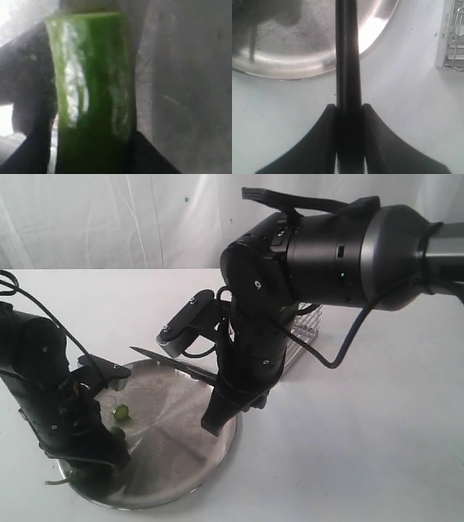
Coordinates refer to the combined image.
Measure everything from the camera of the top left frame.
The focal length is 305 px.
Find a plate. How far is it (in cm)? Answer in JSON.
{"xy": [213, 61], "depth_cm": 11.3}
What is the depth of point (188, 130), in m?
0.12
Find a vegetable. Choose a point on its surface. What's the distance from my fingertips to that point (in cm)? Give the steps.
Where the fingertips would meet: at (85, 153), depth ~ 12.0 cm
Vegetable: at (89, 74), depth ~ 9.1 cm
Ahead = object depth - fingertip depth = 9.1 - 12.0 = -2.9 cm
Right of the fingertips ~ 0.1 cm
Down from the fingertips ~ -3.1 cm
Total distance = sqrt(ahead**2 + right**2 + down**2) = sqrt((-2.9)**2 + 0.1**2 + (-3.1)**2) = 4.2 cm
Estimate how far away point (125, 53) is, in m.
0.10
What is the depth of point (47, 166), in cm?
11.7
